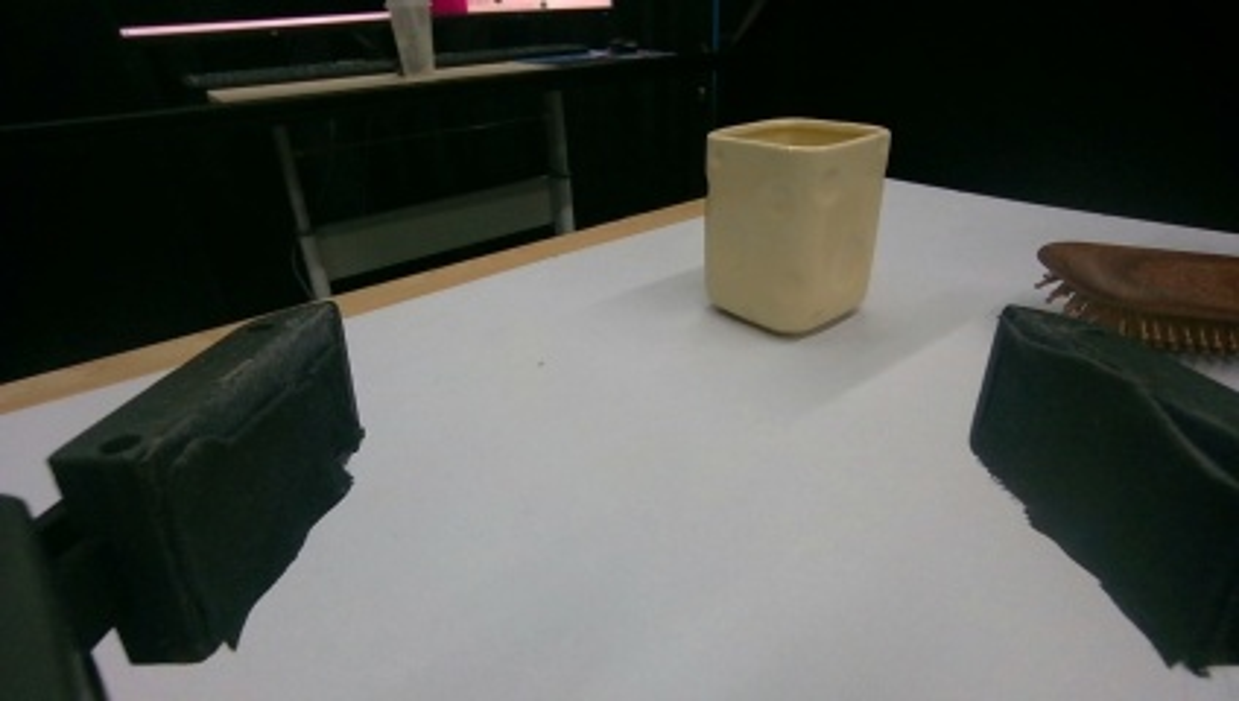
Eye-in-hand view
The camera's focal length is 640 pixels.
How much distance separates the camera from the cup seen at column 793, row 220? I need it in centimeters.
33.8 cm.
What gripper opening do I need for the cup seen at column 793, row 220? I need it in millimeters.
98 mm.
